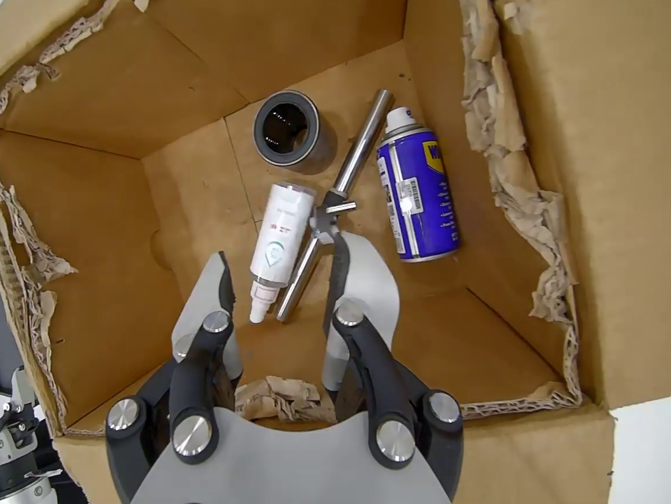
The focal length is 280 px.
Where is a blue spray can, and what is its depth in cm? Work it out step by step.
Pixel: (419, 195)
Opposite edges: (397, 107), (432, 259)
Size in pixels = sqrt((432 - 397)**2 + (259 - 107)**2) = 156 px
Actual size ~ 12.0 cm
Depth = focal length * actual size / size in pixels = 280 * 12.0 / 156 = 21.5 cm
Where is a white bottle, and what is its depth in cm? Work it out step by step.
Pixel: (279, 235)
Opposite edges: (255, 248), (296, 260)
Size in pixels = sqrt((296 - 255)**2 + (260 - 248)**2) = 43 px
Actual size ~ 3.8 cm
Depth = focal length * actual size / size in pixels = 280 * 3.8 / 43 = 24.7 cm
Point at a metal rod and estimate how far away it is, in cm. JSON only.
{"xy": [354, 148], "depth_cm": 23.8}
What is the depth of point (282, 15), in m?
0.167
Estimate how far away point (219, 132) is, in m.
0.280
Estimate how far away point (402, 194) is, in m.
0.205
